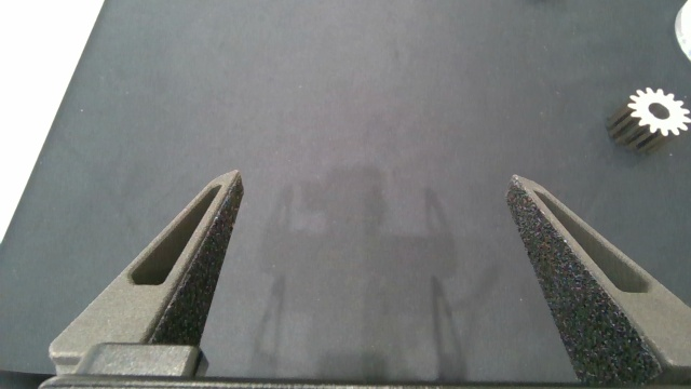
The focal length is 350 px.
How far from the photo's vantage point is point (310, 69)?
30.1 centimetres

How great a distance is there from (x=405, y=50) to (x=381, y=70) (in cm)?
3.2

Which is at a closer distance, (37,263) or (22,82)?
(37,263)

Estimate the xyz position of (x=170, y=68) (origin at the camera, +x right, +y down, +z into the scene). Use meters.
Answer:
(-0.151, -0.108, 0.301)

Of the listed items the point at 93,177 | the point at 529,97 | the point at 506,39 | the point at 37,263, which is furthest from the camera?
the point at 506,39

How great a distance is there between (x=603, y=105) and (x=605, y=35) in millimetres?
81

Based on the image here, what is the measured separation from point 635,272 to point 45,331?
299 millimetres

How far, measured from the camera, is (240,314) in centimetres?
22.3

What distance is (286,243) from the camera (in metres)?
0.241

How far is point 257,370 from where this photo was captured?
210 millimetres

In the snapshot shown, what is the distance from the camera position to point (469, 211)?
9.84 inches

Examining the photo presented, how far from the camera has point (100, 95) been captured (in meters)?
0.290

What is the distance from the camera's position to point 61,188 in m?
0.257

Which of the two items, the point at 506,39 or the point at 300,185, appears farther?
the point at 506,39

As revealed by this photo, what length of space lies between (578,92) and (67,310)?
41.2 cm

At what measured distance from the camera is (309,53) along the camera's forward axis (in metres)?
0.308

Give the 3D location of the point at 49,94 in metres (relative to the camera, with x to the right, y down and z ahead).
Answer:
(-0.248, -0.083, 0.290)

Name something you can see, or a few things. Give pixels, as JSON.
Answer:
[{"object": "white disc", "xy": [682, 35]}]
